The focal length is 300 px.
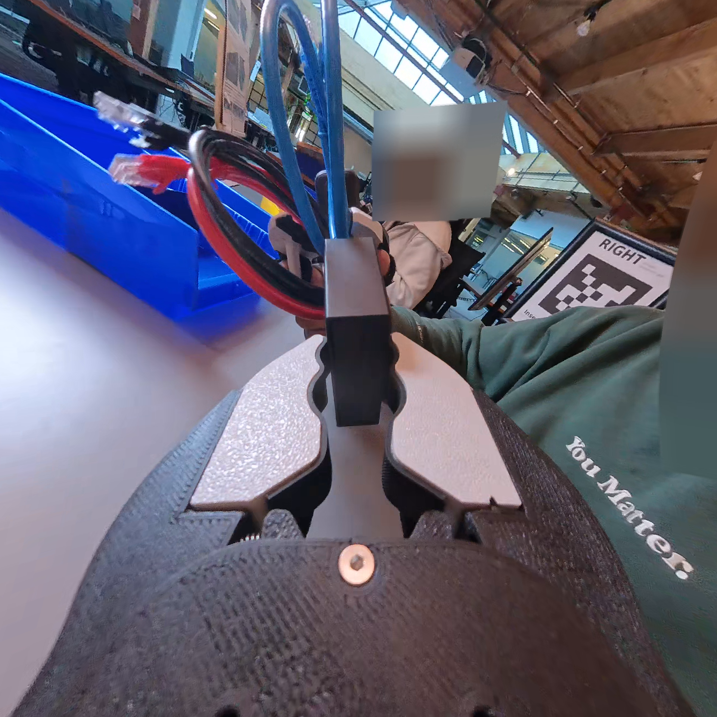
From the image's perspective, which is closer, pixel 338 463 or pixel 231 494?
pixel 231 494

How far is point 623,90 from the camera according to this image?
3.487 metres

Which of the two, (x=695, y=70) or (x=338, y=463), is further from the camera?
(x=695, y=70)

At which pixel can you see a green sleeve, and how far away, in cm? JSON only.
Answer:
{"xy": [543, 368], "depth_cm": 37.7}

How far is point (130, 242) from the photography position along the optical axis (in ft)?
0.922

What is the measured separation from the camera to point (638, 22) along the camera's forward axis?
282.2 centimetres

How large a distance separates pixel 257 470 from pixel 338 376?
0.191 feet

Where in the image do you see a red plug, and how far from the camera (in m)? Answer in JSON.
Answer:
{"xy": [128, 165], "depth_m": 0.140}

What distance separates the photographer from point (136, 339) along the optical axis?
269mm

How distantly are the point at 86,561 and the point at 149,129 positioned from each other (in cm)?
20.8

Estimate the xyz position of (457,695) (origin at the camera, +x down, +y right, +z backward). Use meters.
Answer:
(0.042, 0.012, -0.038)

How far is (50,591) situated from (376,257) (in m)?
0.205

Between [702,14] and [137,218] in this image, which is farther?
[702,14]

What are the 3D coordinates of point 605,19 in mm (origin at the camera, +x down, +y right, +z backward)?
(-3347, 2442, -2974)

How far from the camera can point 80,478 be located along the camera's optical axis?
0.559 feet

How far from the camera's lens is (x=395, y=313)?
0.389m

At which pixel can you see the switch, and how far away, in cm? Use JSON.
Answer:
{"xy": [355, 295], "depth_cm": 11.2}

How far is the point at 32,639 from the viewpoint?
12.2 cm

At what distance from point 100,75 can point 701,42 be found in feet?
16.401

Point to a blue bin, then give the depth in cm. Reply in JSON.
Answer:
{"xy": [97, 232], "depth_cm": 28.6}

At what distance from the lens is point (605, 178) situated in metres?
4.583

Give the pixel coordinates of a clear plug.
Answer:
(112,108)
